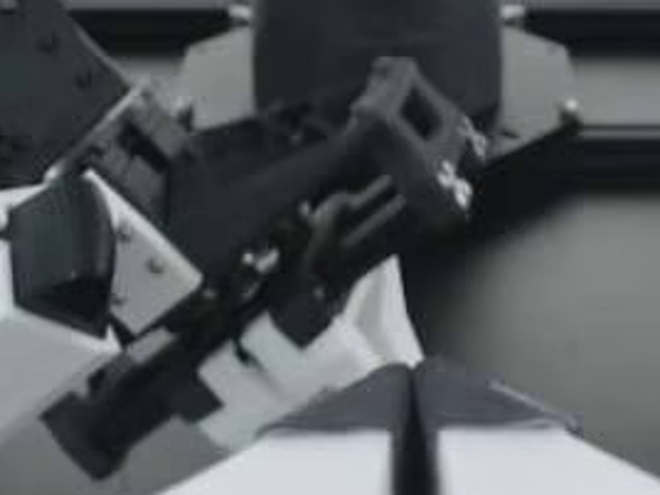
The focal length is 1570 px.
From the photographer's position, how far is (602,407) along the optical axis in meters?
0.598

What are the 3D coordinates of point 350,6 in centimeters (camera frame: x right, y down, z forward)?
(1.0, -10.8, 70.8)

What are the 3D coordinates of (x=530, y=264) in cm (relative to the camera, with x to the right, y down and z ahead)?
(8.8, 0.7, 68.7)

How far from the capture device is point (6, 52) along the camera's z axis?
402 millimetres

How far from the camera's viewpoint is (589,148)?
2.492ft

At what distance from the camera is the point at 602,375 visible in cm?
61.4

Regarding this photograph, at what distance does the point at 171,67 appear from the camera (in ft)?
2.887

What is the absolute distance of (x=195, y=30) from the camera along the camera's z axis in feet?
3.010

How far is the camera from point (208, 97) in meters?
0.789

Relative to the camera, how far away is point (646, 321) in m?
0.646

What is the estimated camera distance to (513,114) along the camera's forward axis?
760mm

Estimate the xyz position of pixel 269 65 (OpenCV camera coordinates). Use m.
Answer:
(-0.028, -0.086, 0.754)
